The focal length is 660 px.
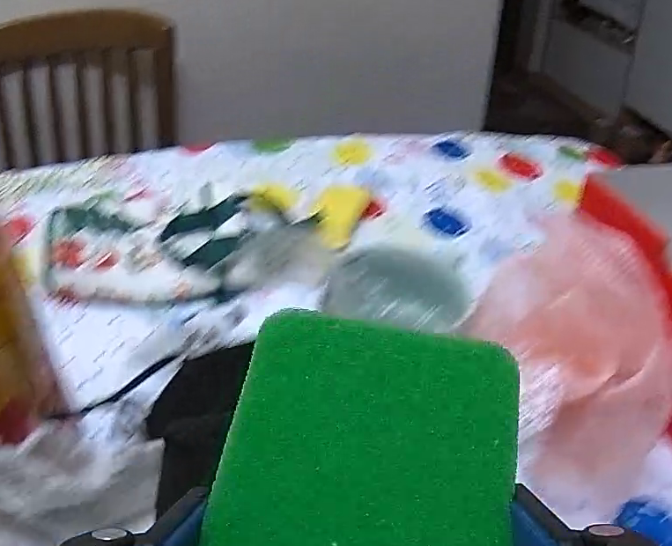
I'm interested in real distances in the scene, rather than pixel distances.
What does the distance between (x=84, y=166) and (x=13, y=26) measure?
64.9 cm

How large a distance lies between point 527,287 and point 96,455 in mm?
249

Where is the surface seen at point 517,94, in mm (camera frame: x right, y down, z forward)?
(867, -879, 3050)

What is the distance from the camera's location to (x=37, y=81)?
3.851 ft

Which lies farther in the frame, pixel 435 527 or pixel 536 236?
pixel 536 236

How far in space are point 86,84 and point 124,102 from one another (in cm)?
8.6

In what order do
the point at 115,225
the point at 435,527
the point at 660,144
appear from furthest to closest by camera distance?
the point at 660,144 > the point at 115,225 > the point at 435,527

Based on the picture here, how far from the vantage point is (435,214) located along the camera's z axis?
0.594m

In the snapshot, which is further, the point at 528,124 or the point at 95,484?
the point at 528,124

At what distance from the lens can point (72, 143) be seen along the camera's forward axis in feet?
4.116

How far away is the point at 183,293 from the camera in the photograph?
475mm

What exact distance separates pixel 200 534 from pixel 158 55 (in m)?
1.148

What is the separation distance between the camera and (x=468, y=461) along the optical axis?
0.137 metres

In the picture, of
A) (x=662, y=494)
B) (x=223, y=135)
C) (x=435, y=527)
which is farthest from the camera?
(x=223, y=135)

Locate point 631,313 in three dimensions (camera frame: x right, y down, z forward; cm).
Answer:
(15.6, 1.9, 32.4)

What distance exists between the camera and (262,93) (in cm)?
136.3

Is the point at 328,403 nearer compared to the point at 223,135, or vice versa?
the point at 328,403

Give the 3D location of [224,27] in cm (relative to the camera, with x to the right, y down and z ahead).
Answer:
(-22.5, -49.6, 125.4)

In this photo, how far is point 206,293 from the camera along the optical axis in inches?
18.92

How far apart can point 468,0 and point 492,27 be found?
97mm

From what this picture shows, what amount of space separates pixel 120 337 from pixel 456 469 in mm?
358

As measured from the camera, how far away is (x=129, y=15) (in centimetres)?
110.1

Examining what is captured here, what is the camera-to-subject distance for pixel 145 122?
1.254 meters
